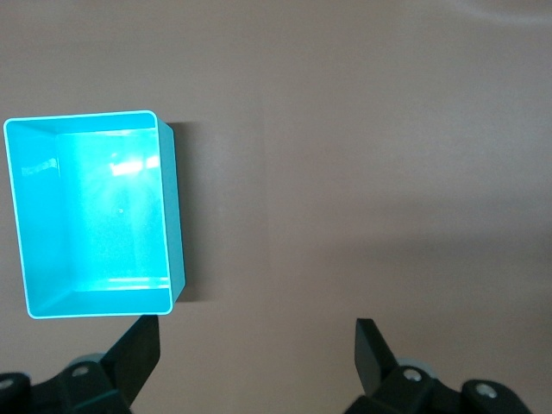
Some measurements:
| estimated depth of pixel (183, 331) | 63.8 cm. |
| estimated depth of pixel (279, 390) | 64.4 cm. |
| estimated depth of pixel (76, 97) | 60.2 cm. |
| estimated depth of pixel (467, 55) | 58.1 cm. |
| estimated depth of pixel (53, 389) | 10.1 cm. |
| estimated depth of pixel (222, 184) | 61.1 cm. |
